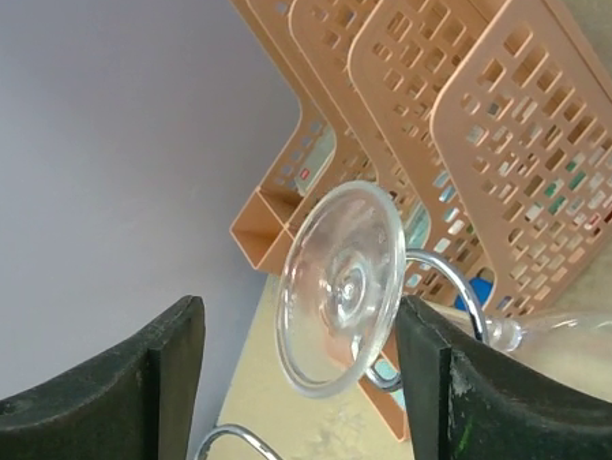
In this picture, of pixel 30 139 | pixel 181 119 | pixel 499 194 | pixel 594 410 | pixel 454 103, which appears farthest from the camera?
pixel 181 119

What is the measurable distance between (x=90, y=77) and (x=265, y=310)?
0.359 meters

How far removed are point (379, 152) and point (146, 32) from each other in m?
0.311

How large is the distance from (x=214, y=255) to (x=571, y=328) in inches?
17.71

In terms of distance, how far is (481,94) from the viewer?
274 mm

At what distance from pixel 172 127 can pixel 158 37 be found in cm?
10.2

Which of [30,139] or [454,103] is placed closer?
[454,103]

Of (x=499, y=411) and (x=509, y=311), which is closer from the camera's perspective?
(x=499, y=411)

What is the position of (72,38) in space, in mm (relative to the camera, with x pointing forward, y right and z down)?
(560, -244, -199)

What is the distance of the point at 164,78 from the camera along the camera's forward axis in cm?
63.0

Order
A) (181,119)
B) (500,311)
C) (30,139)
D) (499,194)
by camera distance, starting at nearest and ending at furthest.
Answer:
(499,194), (500,311), (30,139), (181,119)

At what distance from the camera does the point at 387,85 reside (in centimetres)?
34.8

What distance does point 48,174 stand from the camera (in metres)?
0.577

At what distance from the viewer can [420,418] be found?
0.118 meters

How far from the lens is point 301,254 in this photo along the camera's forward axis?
20.2 centimetres

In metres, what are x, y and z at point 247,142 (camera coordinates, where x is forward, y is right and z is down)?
(0.719, -0.078, -0.116)

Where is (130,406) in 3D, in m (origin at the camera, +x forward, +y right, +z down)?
(0.085, -0.028, 0.028)

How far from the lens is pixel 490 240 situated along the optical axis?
1.172 feet

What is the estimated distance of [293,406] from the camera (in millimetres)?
639

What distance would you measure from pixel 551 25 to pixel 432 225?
210 millimetres

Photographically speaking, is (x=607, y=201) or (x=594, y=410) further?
(x=607, y=201)

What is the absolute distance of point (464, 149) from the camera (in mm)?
291
